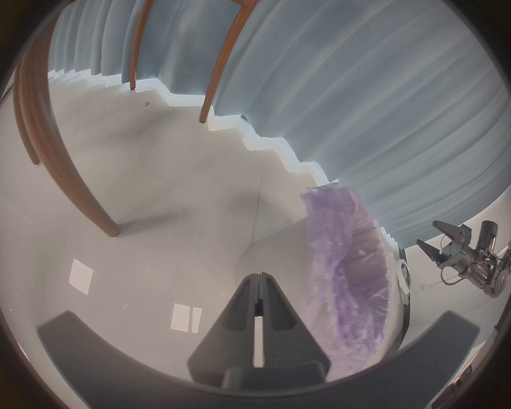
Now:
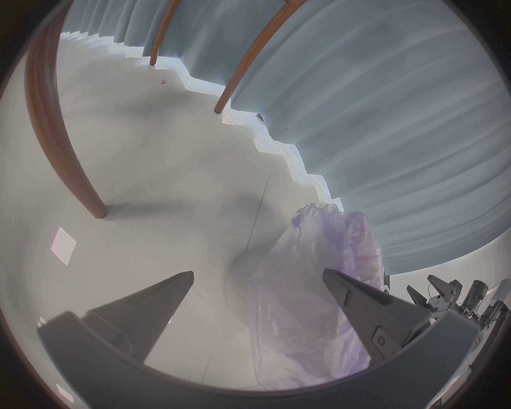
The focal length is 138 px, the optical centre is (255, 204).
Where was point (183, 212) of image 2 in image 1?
[188, 219]
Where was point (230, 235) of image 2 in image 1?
[235, 233]
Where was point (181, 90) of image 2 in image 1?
[165, 108]
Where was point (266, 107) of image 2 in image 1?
[248, 107]
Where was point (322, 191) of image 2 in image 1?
[318, 176]
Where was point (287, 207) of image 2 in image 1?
[286, 197]
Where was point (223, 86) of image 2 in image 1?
[203, 96]
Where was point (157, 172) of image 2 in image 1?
[158, 187]
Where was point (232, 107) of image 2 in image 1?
[216, 114]
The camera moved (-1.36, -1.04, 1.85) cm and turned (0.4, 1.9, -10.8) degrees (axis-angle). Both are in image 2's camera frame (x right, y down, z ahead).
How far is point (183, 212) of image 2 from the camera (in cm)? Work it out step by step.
In image 1: (188, 219)
Lens distortion: too large to triangulate
Depth ≈ 25.8 cm
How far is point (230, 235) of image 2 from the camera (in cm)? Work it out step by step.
In image 1: (235, 233)
Lens distortion: small
Corrected for the turn = (235, 233) rotated by (-0.4, -1.9, 10.8) degrees = (225, 229)
Shift in y = 229 − 235 = -6 px, too small to triangulate
Depth ≈ 30.5 cm
